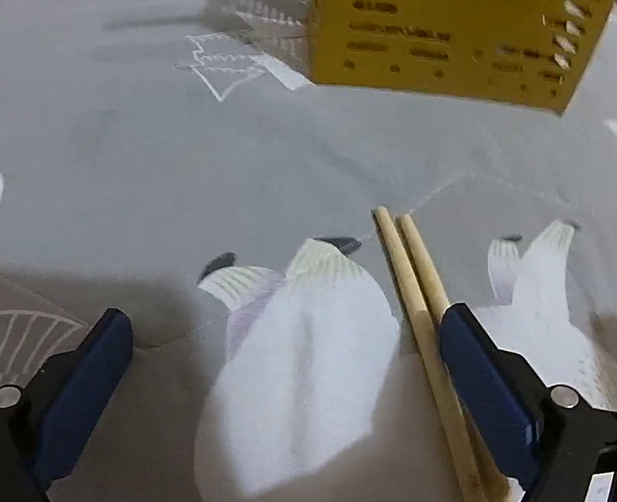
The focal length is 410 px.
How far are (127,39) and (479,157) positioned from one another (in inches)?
7.57

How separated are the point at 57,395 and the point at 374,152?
0.459 feet

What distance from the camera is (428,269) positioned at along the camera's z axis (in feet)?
0.43

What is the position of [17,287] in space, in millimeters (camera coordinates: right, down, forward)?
(-98, 15, 115)

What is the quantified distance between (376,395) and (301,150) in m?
0.10

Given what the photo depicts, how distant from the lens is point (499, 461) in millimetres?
76

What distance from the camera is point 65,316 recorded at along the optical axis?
114mm

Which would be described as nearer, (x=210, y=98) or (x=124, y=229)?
(x=124, y=229)

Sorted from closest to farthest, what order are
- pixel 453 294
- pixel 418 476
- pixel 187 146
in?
pixel 418 476 → pixel 453 294 → pixel 187 146

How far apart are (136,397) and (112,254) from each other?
0.05 m

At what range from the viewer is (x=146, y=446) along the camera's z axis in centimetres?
9.8

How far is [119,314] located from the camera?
105mm

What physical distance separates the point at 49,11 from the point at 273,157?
8.35 inches

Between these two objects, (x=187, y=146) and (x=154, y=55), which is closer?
(x=187, y=146)

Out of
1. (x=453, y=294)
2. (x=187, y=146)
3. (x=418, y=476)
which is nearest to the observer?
(x=418, y=476)

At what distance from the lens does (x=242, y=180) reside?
0.487 ft

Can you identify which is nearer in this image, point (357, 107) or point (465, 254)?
point (465, 254)

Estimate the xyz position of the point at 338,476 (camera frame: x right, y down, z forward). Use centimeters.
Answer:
(0.9, 6.1, 10.0)

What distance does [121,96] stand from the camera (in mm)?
166

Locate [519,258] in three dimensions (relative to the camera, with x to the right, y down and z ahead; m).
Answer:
(0.079, 0.004, 0.141)

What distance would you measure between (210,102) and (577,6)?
0.604 feet

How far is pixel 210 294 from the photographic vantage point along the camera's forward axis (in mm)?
125

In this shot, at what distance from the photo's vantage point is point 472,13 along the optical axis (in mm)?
152
